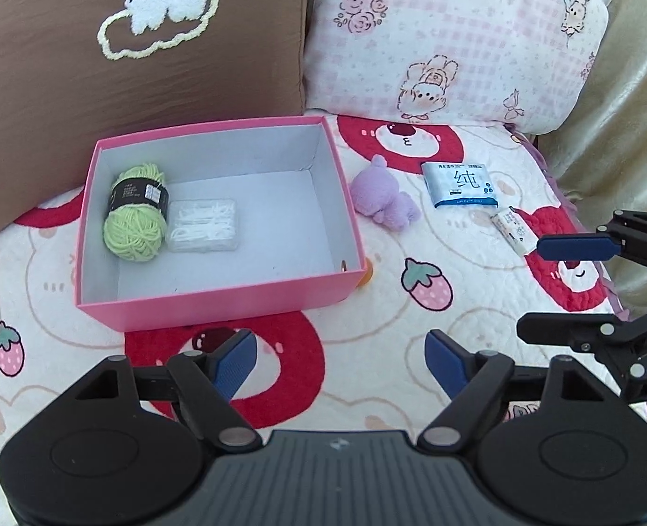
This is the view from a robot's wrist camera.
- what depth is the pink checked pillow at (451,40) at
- 0.435 m
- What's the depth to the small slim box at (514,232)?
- 0.482 m
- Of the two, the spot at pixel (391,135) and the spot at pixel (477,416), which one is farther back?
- the spot at pixel (391,135)
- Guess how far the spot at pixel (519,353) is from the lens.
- 0.411 m
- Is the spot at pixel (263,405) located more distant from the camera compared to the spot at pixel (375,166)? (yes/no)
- no
